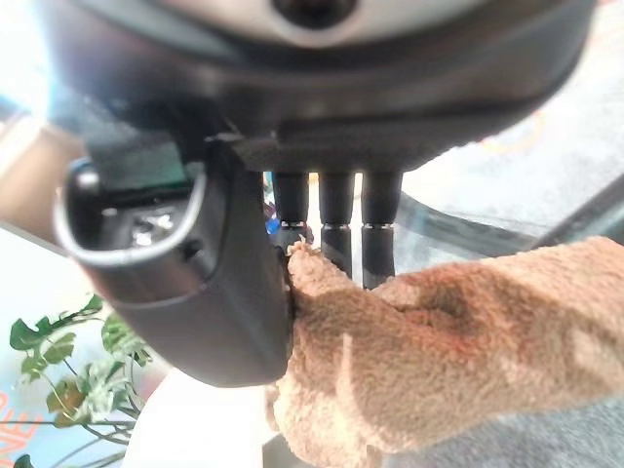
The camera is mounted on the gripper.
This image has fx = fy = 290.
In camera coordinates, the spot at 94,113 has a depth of 4.9 centimeters.
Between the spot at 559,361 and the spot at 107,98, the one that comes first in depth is the spot at 107,98.
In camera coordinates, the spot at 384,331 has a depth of 8.2 centimeters.
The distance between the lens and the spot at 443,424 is 9.1 centimeters.
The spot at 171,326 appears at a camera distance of 6.4 centimeters.
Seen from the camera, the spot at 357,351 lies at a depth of 8.3 centimeters.
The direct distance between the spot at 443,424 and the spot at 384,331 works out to 3.9 centimeters.
